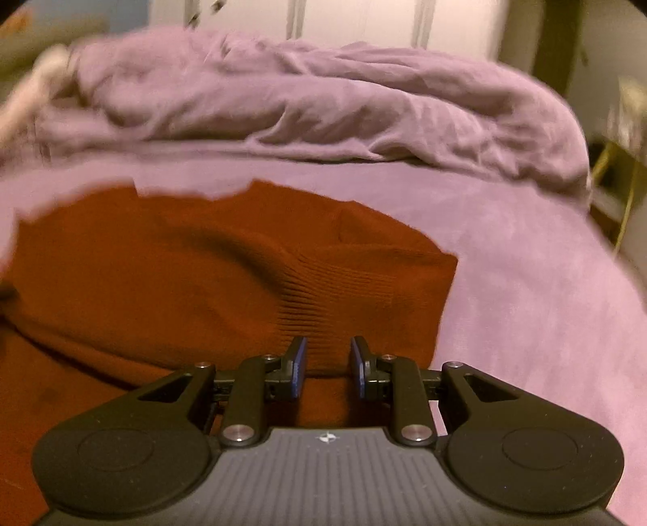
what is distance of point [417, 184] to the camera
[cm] 35.9cm or so.
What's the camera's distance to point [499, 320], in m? Maybe 0.203m.
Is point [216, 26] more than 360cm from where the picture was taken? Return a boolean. False
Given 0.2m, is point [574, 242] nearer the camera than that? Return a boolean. False
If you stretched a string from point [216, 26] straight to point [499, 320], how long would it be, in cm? Estimated: 233.4cm.
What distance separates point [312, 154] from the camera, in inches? Around 15.8in.
